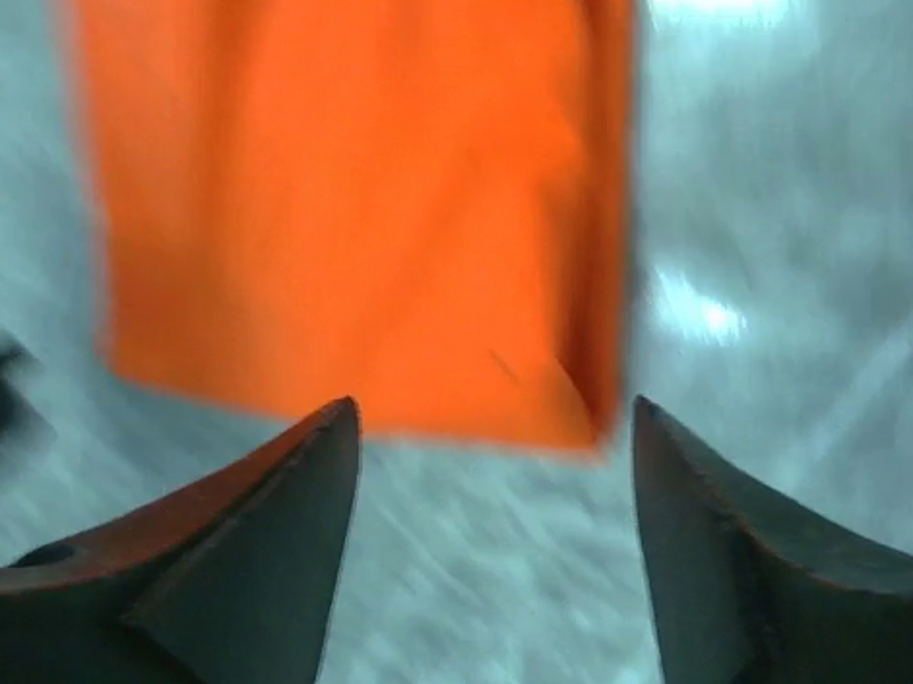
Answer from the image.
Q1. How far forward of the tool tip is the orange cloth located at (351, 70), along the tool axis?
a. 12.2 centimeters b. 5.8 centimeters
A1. a. 12.2 centimeters

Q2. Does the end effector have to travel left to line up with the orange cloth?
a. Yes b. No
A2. a. Yes

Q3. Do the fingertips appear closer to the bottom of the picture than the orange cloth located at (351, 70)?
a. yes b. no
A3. a. yes

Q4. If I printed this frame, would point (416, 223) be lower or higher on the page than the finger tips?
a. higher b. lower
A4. a. higher

